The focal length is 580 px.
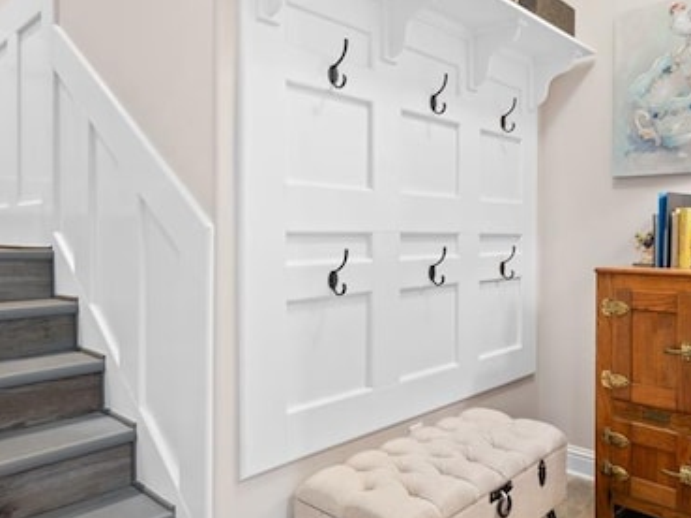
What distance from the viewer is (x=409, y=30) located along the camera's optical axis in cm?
208

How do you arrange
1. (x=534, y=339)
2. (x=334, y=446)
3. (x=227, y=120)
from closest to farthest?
(x=227, y=120)
(x=334, y=446)
(x=534, y=339)

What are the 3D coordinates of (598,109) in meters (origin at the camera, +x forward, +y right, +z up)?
(2.67, 1.19, 0.70)

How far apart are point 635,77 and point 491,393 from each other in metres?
1.54

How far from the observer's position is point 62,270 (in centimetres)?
223

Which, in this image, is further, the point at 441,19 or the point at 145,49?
the point at 441,19

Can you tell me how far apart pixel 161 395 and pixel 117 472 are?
31 cm

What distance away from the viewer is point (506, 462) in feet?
6.13

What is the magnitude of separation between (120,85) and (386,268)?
106 centimetres

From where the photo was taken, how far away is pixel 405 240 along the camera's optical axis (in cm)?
212

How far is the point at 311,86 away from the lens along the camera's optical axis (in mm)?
1764

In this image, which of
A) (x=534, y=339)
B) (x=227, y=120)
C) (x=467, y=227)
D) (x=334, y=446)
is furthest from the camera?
(x=534, y=339)

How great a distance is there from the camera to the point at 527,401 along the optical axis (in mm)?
2847

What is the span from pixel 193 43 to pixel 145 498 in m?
1.32

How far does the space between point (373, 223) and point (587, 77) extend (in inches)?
58.2

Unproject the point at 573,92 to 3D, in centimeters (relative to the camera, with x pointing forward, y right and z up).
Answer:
(275, 111, 81)

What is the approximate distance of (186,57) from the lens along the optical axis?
5.29ft

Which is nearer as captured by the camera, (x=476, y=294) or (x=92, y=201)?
(x=92, y=201)

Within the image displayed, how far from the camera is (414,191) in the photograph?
2.15 m

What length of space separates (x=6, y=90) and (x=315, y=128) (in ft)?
5.45

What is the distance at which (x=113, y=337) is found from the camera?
6.33 feet

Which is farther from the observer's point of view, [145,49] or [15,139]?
[15,139]

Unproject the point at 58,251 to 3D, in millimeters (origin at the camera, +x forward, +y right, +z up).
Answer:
(2241, -1094, 31)
